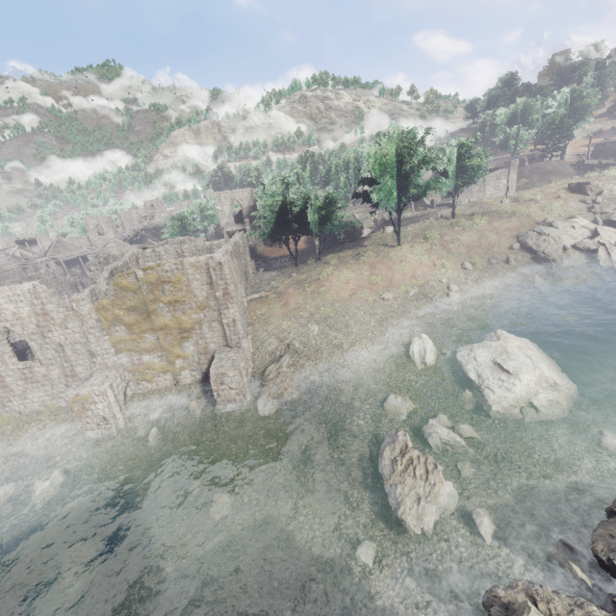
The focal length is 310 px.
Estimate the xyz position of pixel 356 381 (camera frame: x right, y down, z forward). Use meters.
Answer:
(3.42, 5.18, 21.66)

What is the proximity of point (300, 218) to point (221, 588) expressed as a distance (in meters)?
34.0

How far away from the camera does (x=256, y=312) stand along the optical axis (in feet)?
95.5

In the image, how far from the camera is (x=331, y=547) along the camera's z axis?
12742 millimetres

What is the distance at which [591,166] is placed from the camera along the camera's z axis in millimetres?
51000

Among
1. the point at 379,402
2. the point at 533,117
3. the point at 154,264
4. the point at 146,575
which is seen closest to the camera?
the point at 146,575

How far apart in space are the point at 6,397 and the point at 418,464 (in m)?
29.3

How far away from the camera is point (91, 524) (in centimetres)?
1619

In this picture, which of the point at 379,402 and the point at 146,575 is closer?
the point at 146,575

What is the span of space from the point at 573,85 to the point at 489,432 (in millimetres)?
88569

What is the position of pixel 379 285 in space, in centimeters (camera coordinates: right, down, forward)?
(759, -239, 3259)

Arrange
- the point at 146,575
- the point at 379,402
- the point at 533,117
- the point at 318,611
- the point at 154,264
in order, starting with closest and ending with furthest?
the point at 318,611, the point at 146,575, the point at 379,402, the point at 154,264, the point at 533,117

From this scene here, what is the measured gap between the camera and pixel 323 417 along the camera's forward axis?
1941cm

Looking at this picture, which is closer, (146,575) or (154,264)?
(146,575)

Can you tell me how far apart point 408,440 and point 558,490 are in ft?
20.5

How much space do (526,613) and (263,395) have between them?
1606cm

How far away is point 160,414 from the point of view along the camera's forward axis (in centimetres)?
2227

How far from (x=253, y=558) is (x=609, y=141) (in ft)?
282

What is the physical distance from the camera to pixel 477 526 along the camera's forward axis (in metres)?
12.4

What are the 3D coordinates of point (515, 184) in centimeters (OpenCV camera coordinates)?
(3197, -1906, 4747)

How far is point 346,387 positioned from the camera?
840 inches

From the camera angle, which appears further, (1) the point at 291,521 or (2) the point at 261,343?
(2) the point at 261,343

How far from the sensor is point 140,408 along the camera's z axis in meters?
23.0
